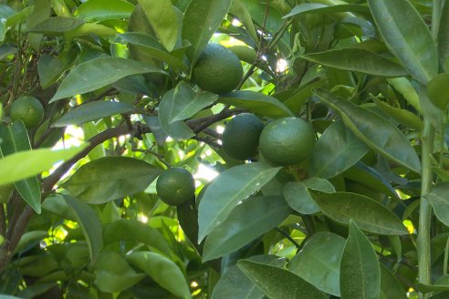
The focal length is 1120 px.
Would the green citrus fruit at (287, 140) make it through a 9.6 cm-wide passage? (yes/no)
Yes
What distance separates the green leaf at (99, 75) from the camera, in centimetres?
Roughly 92.2 cm from the viewpoint.
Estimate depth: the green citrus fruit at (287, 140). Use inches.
Around 36.8 in.
